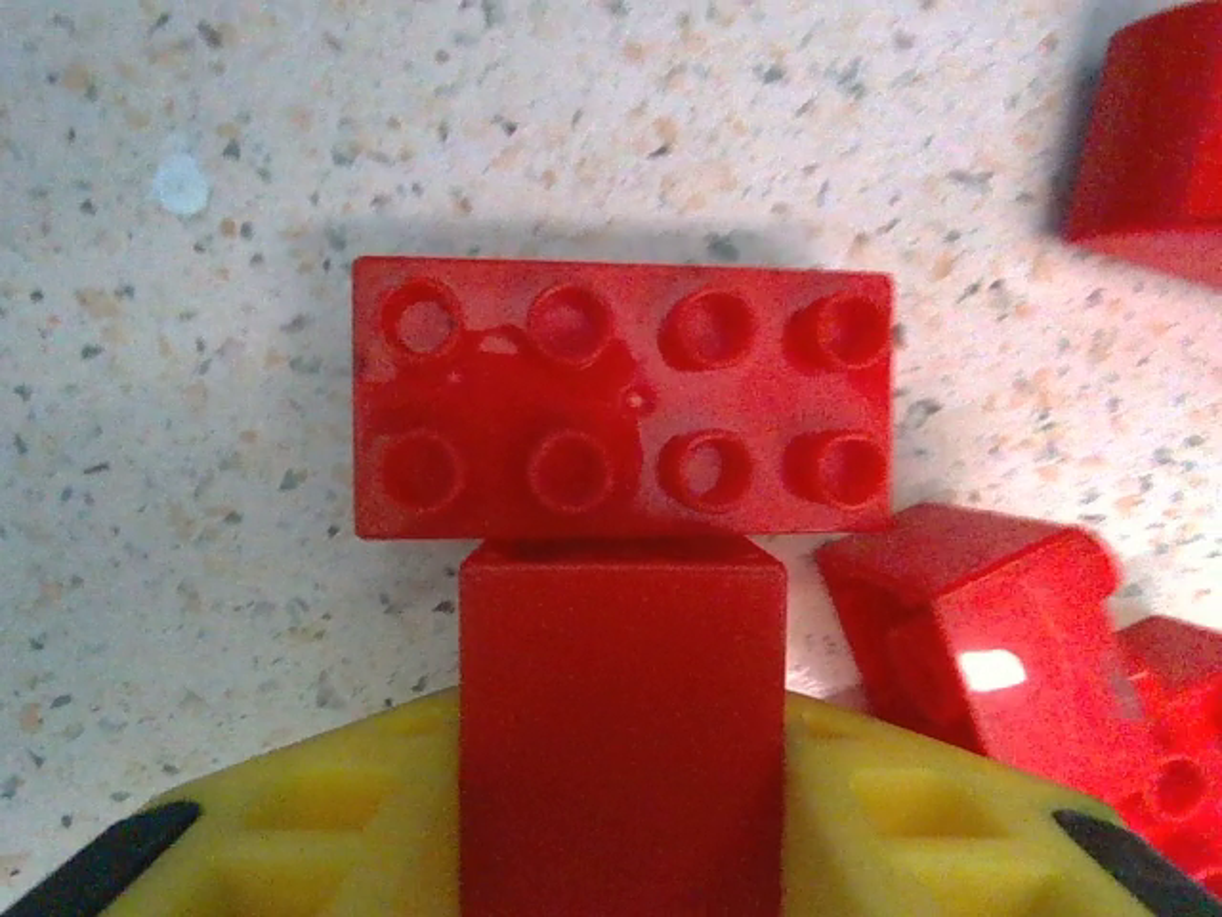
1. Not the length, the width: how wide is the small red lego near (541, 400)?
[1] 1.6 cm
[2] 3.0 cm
2
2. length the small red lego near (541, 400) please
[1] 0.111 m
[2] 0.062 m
2
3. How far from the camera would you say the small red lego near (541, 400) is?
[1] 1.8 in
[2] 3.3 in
2
